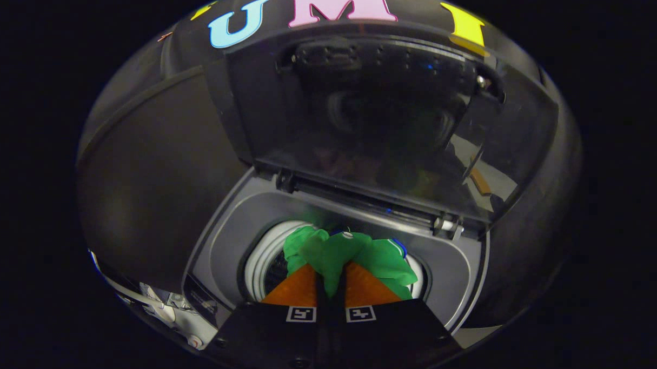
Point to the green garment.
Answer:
(351, 254)

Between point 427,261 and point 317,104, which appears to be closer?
point 317,104

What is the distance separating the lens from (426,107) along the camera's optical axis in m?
0.129

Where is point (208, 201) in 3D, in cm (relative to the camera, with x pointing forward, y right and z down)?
(24.0, -20.2, 3.3)

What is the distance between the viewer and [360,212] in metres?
0.237

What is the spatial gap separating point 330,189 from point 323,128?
0.109m

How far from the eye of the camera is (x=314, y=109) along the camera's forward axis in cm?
17.5

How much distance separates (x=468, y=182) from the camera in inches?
6.66

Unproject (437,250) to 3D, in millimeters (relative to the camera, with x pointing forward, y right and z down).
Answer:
(213, 168, 118)

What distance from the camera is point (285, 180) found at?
275 millimetres

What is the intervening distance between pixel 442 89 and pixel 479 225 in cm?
25.4

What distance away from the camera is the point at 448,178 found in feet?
0.584

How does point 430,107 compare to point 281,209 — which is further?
point 281,209

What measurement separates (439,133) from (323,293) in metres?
0.190

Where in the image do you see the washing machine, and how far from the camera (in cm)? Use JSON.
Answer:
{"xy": [227, 225], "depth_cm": 23.6}

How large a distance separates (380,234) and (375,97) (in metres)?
0.209

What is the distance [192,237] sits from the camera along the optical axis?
0.208 m

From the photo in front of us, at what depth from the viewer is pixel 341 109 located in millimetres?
166

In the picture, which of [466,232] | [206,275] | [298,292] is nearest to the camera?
[298,292]
